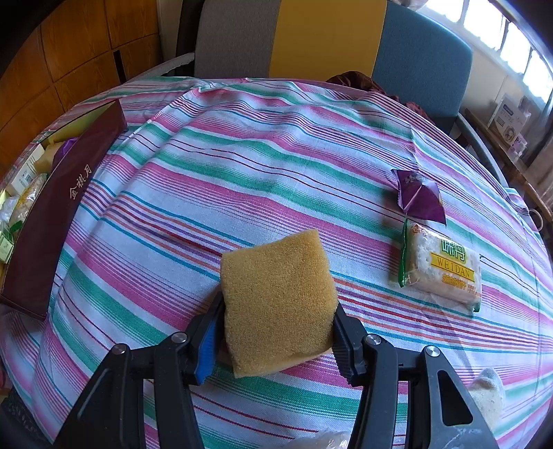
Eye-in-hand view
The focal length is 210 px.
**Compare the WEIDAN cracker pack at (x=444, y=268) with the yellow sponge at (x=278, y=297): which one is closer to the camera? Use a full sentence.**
Comparing the WEIDAN cracker pack at (x=444, y=268) and the yellow sponge at (x=278, y=297), the smaller distance from the camera belongs to the yellow sponge.

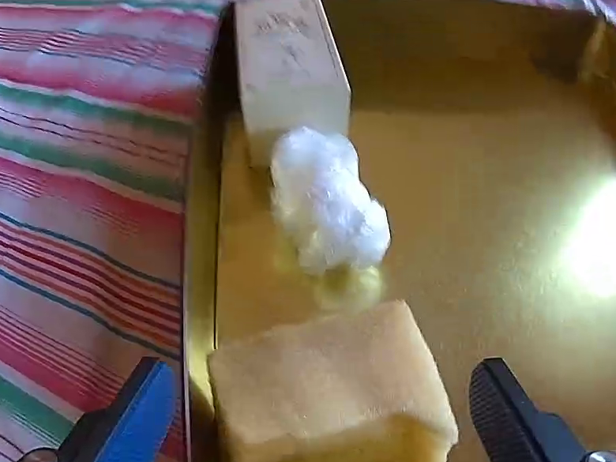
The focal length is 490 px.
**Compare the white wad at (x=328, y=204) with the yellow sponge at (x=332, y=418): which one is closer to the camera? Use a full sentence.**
Comparing the white wad at (x=328, y=204) and the yellow sponge at (x=332, y=418), the smaller distance from the camera belongs to the yellow sponge.

